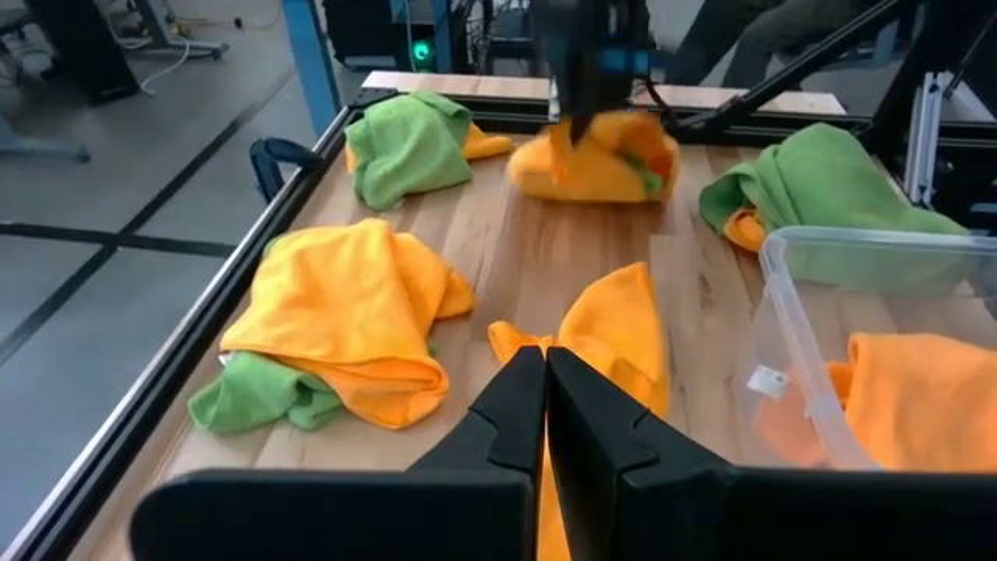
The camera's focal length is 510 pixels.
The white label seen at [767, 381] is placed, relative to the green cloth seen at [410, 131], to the right in this shot.
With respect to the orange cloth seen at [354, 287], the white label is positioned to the right in the frame.
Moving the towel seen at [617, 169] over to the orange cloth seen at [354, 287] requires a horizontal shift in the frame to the left.
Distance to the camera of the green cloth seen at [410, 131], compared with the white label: farther.
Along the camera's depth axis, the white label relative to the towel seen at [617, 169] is closer.
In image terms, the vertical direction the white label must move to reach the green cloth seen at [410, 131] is up.
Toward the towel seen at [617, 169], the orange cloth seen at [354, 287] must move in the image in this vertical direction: up.
